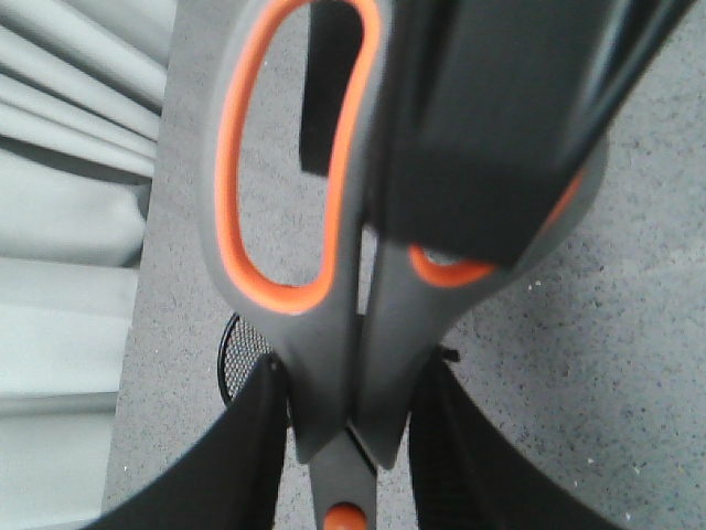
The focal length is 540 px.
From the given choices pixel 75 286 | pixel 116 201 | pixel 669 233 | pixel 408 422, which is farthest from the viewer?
pixel 116 201

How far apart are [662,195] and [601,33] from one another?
0.320 metres

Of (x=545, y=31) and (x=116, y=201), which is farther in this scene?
(x=116, y=201)

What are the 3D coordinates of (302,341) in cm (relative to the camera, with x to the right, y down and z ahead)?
(-0.9, 1.7, 9.6)

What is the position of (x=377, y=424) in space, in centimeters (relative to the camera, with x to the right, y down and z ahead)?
(0.5, 3.6, 10.7)

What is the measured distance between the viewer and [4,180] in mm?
506

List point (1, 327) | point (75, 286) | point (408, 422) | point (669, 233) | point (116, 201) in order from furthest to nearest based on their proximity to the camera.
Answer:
point (116, 201), point (75, 286), point (1, 327), point (669, 233), point (408, 422)

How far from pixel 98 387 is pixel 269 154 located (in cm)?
28.3

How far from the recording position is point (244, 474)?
71 millimetres

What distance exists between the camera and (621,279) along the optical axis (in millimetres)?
336

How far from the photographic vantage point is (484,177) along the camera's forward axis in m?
0.071

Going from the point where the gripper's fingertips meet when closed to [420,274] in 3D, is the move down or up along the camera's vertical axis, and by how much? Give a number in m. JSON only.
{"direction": "up", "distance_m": 0.028}

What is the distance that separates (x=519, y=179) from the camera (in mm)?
70

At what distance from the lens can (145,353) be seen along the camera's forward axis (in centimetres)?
54.6

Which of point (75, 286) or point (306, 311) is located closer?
point (306, 311)

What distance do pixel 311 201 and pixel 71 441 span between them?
0.316m

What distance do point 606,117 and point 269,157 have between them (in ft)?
1.592

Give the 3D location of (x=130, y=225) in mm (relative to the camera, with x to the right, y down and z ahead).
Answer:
(-255, -20, 625)

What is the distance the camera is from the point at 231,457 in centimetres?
7.5

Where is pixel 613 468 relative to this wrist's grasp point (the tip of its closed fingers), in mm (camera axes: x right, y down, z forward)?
(147, 94, 193)

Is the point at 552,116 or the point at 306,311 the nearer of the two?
the point at 552,116

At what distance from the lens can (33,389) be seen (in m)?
0.484

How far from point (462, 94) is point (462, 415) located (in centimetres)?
5.2

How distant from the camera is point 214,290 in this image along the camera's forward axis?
1.707 ft

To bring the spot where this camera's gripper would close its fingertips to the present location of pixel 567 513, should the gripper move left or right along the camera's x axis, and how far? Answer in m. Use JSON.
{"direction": "right", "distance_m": 0.025}

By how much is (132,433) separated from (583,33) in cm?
55.8

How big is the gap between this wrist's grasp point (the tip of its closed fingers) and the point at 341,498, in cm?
2.4
